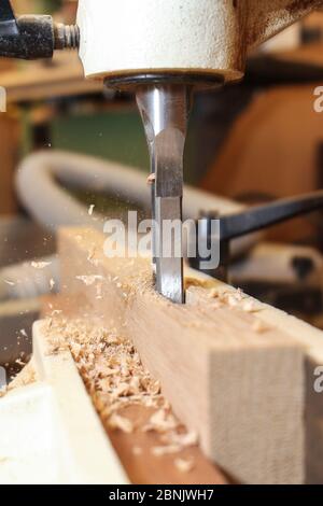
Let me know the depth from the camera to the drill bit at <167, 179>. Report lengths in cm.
About 48.0 centimeters
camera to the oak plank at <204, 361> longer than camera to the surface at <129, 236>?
Nope
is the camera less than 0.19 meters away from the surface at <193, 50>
Nope
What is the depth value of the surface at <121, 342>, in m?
About 0.522 meters
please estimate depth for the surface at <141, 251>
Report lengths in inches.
About 23.6 inches
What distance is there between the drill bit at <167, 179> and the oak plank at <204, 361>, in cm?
About 12.4 centimeters
